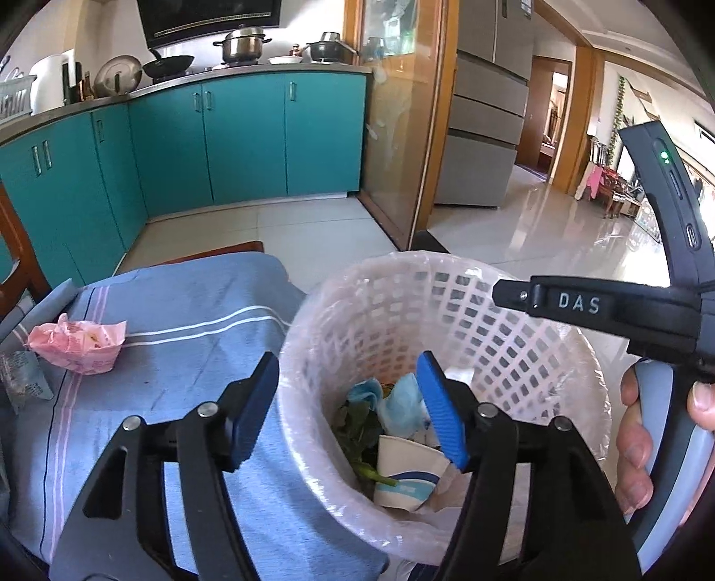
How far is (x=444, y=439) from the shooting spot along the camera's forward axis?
77mm

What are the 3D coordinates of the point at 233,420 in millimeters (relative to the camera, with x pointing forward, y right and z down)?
(70, -34, 39)

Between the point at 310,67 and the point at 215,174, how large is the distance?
0.75 meters

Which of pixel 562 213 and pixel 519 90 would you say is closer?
pixel 519 90

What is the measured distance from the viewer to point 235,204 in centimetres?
140.6

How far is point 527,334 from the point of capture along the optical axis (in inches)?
10.00

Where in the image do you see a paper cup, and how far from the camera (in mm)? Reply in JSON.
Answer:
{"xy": [407, 474], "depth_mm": 252}

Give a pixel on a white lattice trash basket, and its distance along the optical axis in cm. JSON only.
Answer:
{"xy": [514, 322], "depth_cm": 26.6}

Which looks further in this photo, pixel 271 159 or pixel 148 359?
pixel 271 159

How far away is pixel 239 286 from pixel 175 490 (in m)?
0.21

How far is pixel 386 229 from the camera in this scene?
1280 mm

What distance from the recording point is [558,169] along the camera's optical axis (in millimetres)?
2673

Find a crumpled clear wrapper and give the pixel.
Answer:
(23, 376)

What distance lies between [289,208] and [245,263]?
1211mm

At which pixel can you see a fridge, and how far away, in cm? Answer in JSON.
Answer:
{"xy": [487, 112], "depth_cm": 120.9}

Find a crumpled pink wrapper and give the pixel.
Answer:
(76,344)

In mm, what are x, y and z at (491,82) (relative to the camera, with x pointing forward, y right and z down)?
(1080, 839, -1179)

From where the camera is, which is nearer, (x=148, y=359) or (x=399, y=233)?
(x=148, y=359)

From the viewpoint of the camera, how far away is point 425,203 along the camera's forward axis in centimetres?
120.1

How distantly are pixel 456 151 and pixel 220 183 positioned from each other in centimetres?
132.8

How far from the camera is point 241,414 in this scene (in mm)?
73

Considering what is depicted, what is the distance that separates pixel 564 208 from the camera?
221.5cm

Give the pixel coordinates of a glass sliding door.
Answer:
(402, 112)
